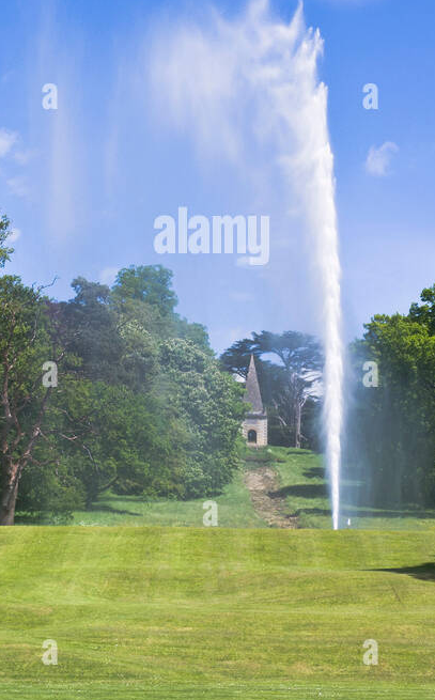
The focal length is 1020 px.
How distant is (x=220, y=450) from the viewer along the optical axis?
7611 cm

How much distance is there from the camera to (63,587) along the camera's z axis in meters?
38.5

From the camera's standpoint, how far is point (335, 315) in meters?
50.1

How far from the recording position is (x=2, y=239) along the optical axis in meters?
59.7

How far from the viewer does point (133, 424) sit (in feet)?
216

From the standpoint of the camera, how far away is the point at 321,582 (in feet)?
123

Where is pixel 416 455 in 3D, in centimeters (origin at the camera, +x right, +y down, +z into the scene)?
(1476, 782, 7661)

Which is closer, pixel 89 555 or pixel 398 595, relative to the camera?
pixel 398 595

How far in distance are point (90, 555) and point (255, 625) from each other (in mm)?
13561

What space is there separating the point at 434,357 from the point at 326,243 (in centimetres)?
2780

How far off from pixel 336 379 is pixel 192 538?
12.5 metres

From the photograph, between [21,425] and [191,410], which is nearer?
[21,425]

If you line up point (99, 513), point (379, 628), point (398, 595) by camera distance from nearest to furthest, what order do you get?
1. point (379, 628)
2. point (398, 595)
3. point (99, 513)

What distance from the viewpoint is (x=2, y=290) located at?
195ft

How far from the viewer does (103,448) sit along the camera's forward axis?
210 ft

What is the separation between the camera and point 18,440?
2347 inches

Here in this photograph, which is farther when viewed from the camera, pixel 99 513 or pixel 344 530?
pixel 99 513

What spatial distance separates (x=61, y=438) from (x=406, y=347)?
28632 millimetres

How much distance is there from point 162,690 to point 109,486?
147 ft

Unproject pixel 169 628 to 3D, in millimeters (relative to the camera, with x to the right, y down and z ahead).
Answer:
(-1353, 7808, 29224)

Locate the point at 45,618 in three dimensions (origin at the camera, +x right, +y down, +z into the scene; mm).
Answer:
(-5168, 8029, 31202)

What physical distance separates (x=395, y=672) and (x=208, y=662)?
457 centimetres

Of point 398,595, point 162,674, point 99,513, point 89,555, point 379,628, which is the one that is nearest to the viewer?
point 162,674
